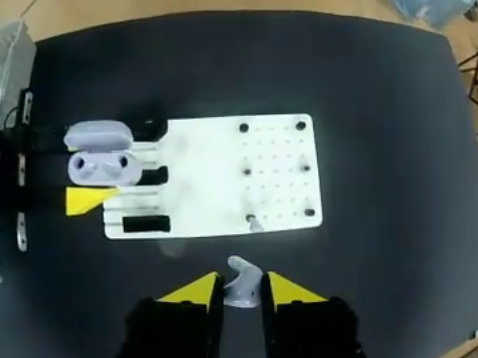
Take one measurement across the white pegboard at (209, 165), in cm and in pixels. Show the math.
True size ≈ 15.6 cm
Opposite edges: (207, 119), (214, 236)
Size in the image = sqrt((214 - 207)^2 + (236 - 119)^2) = 117 px
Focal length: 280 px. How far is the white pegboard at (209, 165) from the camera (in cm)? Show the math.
Depth = focal length * true size / size in the image = 280 * 15.6 / 117 = 37.3 cm
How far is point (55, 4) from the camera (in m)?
1.125
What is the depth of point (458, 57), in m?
1.381
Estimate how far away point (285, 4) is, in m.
1.263
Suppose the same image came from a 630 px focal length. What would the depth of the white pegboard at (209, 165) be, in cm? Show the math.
Depth = focal length * true size / size in the image = 630 * 15.6 / 117 = 84.0 cm
